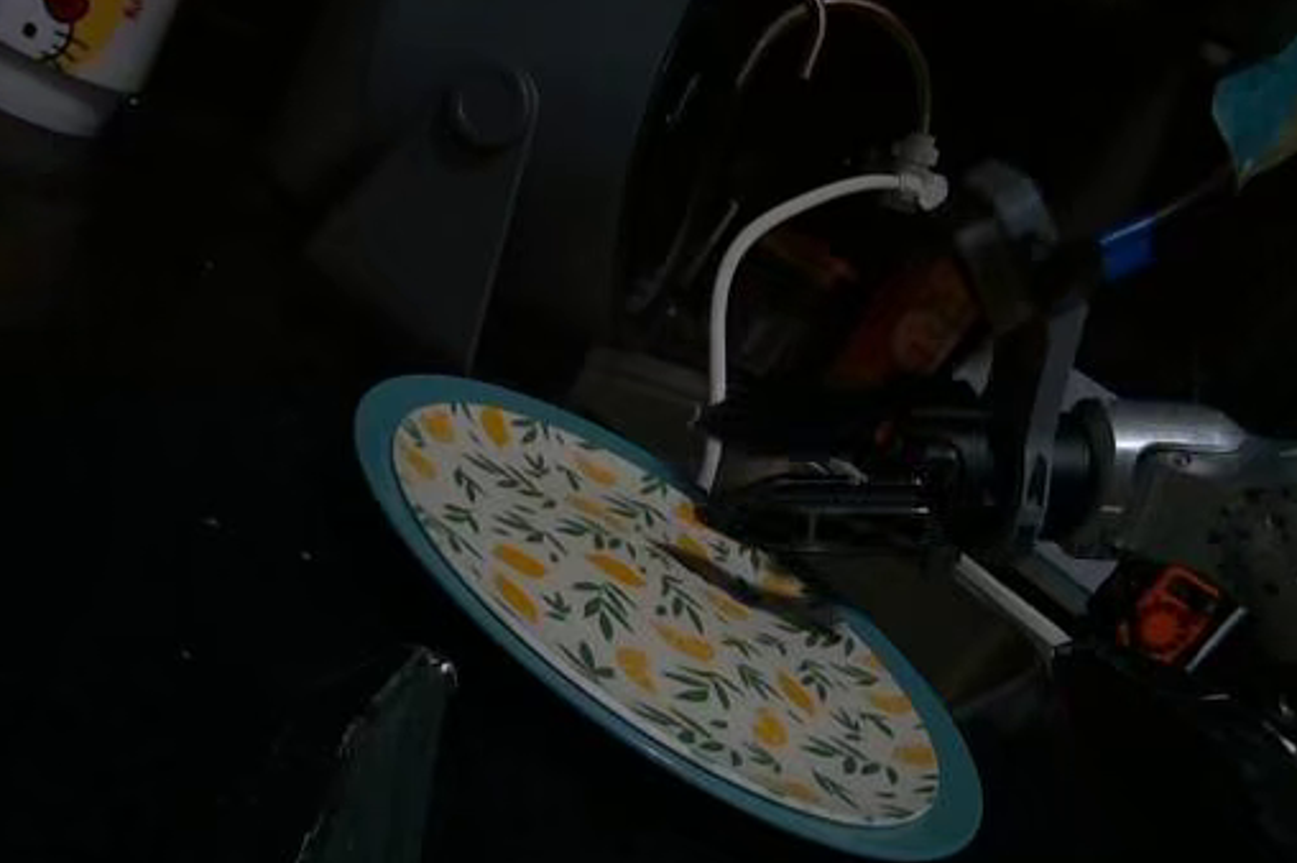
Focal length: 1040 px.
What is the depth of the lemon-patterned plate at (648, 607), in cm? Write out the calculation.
Real size ≈ 19.6 cm
Opposite edges: (371, 396), (958, 843)
Apparent size = √((958 - 371)² + (843 - 396)²) = 738 px
Distance from the camera = focal length × real size / apparent size = 1040 × 19.6 / 738 = 27.6 cm
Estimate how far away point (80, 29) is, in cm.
35.9
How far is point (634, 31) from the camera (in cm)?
34.9
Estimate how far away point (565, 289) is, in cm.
37.5
